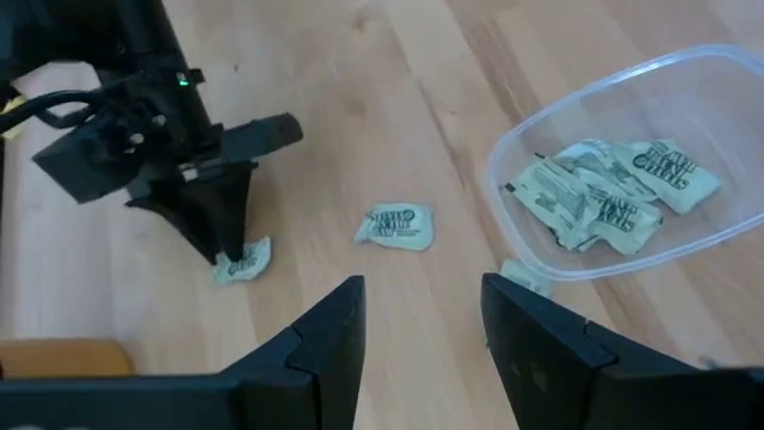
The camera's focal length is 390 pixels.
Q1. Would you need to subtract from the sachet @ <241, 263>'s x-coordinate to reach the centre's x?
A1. no

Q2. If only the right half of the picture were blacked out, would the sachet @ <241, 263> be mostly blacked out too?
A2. no

